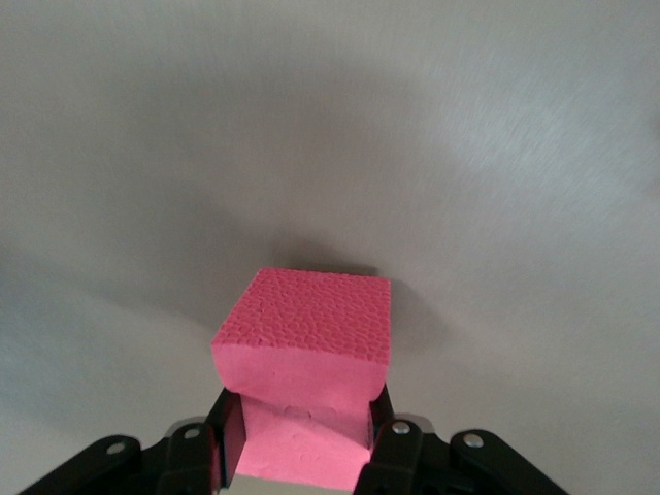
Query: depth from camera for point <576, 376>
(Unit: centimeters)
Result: The camera is 19.7 cm from point <576, 376>.
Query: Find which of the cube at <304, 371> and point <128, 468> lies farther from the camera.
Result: Farther: the cube at <304, 371>
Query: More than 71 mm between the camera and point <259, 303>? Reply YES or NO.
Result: YES.
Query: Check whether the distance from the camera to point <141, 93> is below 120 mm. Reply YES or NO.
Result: NO.
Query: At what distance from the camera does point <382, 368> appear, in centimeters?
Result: 12.6 cm.
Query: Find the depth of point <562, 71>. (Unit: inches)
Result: Roughly 6.1 in from the viewpoint.
